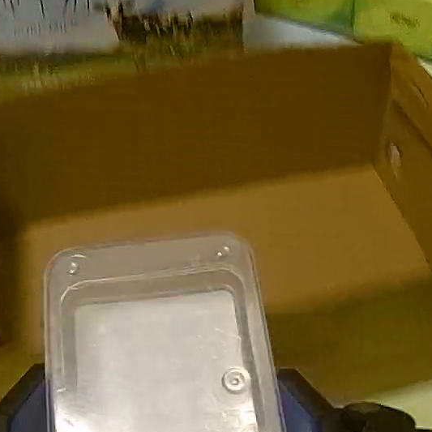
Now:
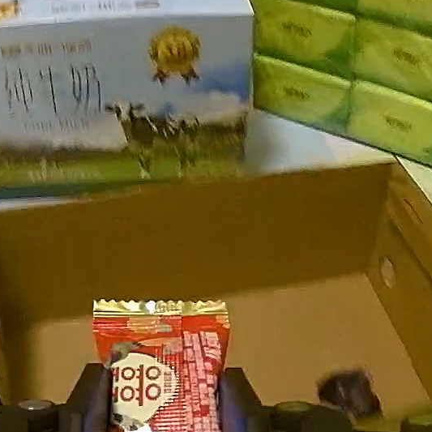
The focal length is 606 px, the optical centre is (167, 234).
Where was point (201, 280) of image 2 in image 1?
[197, 173]
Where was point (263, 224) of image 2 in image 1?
[258, 107]
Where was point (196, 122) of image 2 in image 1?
[189, 18]
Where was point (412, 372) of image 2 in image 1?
[426, 265]
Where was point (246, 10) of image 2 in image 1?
out of view
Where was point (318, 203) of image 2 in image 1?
[316, 85]
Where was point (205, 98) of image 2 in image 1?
out of view
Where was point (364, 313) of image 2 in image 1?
[372, 205]
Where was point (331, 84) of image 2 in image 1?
out of view
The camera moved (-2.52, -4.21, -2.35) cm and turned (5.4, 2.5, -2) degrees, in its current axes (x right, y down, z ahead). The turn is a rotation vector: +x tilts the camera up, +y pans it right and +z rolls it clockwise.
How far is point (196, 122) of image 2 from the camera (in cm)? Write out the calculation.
Match in image 1: (189, 18)
Lens distortion: too large to triangulate
Depth by eye ≈ 58.3 cm
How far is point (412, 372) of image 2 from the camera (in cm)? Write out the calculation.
Match in image 1: (426, 265)
Lens distortion: too large to triangulate
Depth by eye ≈ 46.0 cm
